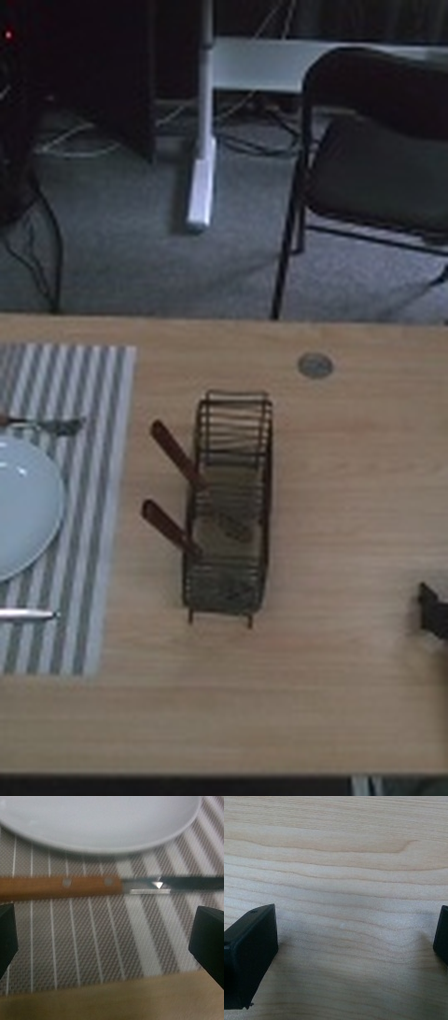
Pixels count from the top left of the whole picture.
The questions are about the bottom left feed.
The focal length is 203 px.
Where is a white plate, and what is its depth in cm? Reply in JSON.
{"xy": [92, 818], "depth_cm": 17.8}
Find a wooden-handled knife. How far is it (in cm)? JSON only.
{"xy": [74, 887], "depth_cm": 13.1}
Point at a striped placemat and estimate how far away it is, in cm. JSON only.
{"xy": [83, 940], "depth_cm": 12.6}
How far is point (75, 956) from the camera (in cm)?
12.0
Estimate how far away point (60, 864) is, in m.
0.153
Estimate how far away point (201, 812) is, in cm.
19.7
